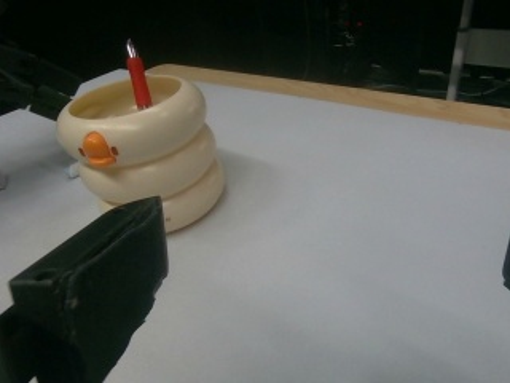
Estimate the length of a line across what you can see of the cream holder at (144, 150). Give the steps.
Actual size ~ 9.7 cm
Opposite edges: (80, 173), (214, 138)
Size in pixels = sqrt((214 - 80)**2 + (173 - 138)**2) = 138 px
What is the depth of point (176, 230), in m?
0.275
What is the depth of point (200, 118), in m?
0.250
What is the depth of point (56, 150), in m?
0.403
